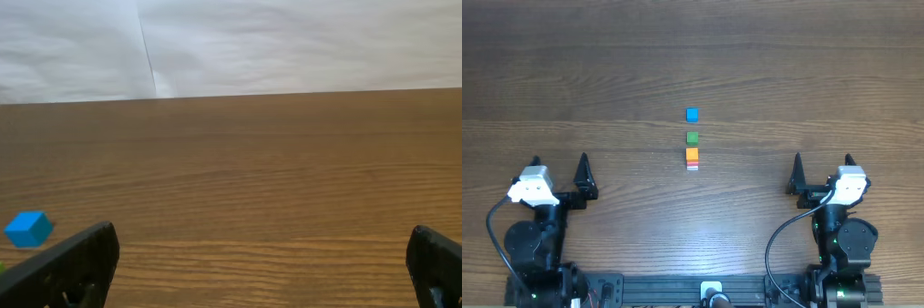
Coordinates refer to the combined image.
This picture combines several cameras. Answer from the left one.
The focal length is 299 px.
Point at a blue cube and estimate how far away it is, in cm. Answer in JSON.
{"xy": [29, 228], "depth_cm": 30.7}
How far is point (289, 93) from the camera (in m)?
0.632
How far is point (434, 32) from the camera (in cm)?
55.9
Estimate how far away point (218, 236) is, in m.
0.318
